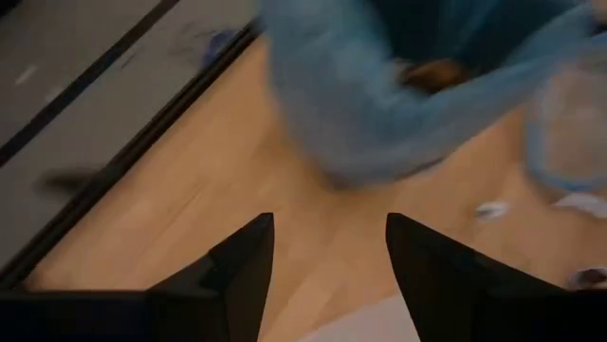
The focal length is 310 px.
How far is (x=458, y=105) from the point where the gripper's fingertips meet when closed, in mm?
116

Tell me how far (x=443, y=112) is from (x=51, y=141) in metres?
1.659

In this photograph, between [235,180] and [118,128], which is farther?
[118,128]

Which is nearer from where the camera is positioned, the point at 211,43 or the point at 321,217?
the point at 321,217

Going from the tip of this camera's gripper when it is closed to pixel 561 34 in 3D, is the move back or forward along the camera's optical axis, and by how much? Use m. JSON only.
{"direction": "forward", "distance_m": 0.103}

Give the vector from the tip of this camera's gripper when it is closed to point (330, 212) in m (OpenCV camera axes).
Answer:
(0.027, 0.038, 0.343)

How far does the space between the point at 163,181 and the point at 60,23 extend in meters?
1.628

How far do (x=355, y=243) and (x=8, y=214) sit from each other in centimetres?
149.4

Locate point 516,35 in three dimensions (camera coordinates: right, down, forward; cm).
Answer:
(17.4, -11.4, 25.1)

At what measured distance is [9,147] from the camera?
1.318 meters

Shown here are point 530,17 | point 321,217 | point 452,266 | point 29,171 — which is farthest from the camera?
point 29,171

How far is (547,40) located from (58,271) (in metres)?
0.588

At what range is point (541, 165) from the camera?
47.9 cm

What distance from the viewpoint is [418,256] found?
0.082 m

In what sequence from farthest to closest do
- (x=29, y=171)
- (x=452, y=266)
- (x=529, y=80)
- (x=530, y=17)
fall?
(x=29, y=171) → (x=530, y=17) → (x=529, y=80) → (x=452, y=266)

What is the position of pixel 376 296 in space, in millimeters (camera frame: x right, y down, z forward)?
(98, 170, 423)

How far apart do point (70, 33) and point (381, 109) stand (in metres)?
1.884

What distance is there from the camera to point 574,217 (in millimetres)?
472

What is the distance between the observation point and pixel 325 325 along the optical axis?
41.0 cm

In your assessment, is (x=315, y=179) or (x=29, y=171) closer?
(x=315, y=179)

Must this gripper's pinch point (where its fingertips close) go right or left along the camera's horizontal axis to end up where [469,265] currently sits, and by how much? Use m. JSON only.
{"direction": "right", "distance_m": 0.027}

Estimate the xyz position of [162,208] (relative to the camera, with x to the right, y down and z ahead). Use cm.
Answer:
(-20.6, 5.0, 44.0)

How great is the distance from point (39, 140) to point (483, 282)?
1749mm

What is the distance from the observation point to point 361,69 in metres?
0.173

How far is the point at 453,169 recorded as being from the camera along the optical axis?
481mm

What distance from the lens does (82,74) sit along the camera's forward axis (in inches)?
56.30

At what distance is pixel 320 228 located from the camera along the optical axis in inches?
17.52
